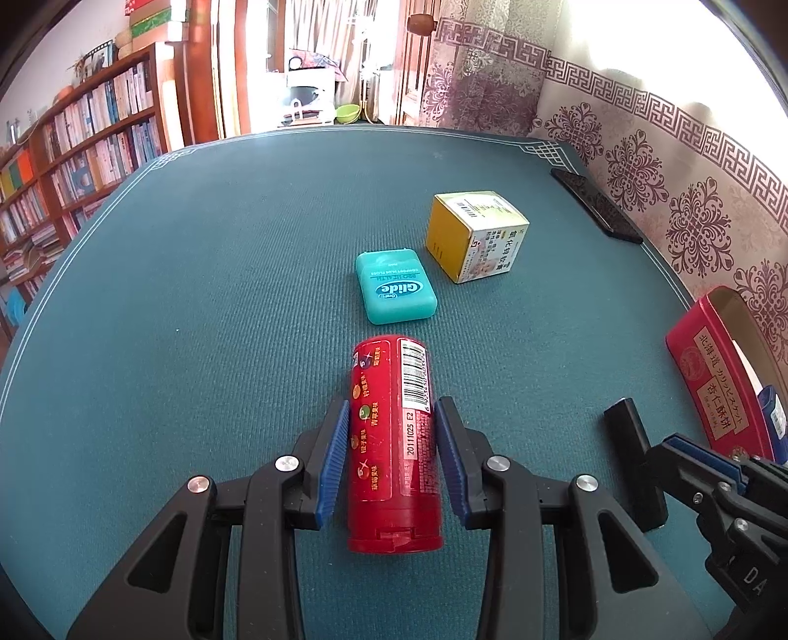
If the camera pans right, will the black phone drift toward the middle of the frame? Answer in JSON. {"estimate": "yes"}
Hooking the black phone and towing it leftward across the picture would take it which way, toward the centre or away from the centre? Answer in JSON. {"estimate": "toward the centre"}
